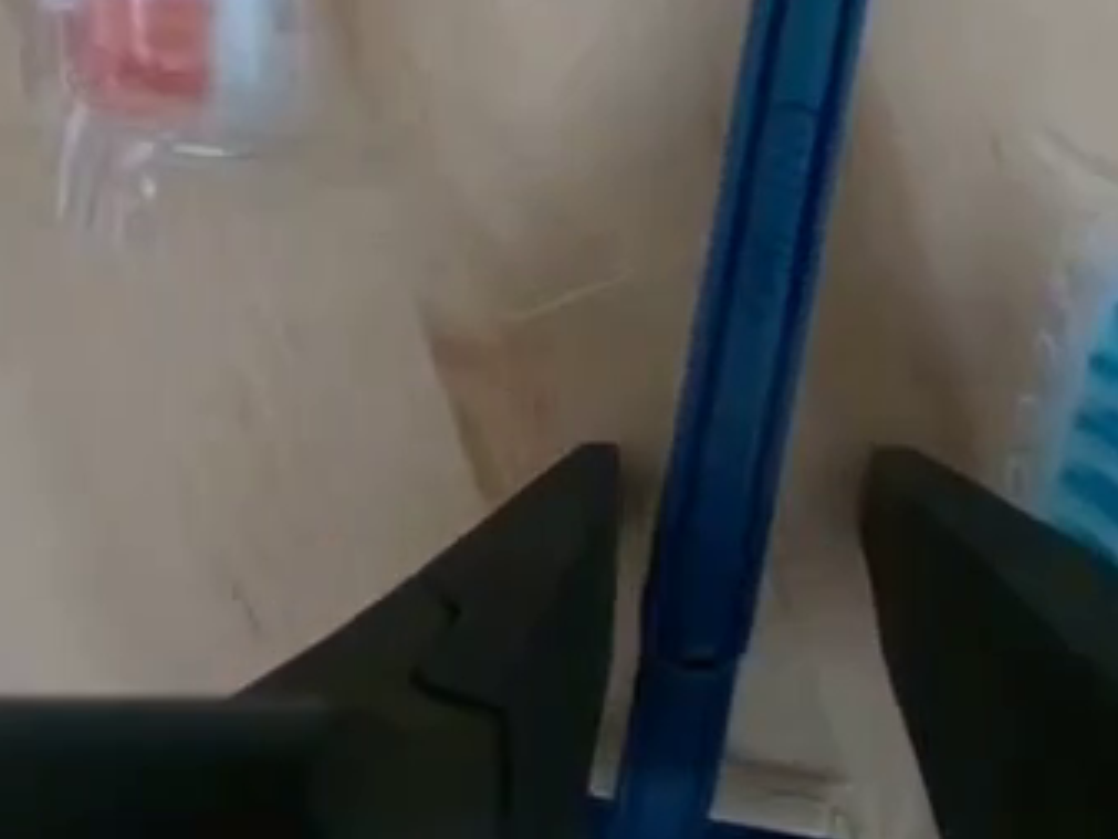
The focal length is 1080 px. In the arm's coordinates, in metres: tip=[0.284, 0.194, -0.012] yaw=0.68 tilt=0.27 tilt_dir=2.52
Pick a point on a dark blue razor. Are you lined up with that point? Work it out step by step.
Dark blue razor: pixel (764, 233)
Where the gripper would land: (769, 486)
Gap right in the image ≈ -0.001 m
Gap up in the image ≈ 0.025 m
Image right, in the arm's axes = (cos(yaw), sin(yaw)) = (cos(0.68), sin(0.68)) = (0.778, 0.629)
Image up, in the arm's axes = (-sin(yaw), cos(yaw)) = (-0.629, 0.778)
Move = gap right × image right + gap up × image up = -0.001 × (0.778, 0.629) + 0.025 × (-0.629, 0.778) = (-0.017, 0.019) m
New position = tip + move = (0.284, 0.194) + (-0.017, 0.019) = (0.267, 0.213) m
Distance to move = √((-0.017)² + 0.019²) = 0.025 m
Lined up (within 0.02 m)? 0.025 ≥ 0.02, so no
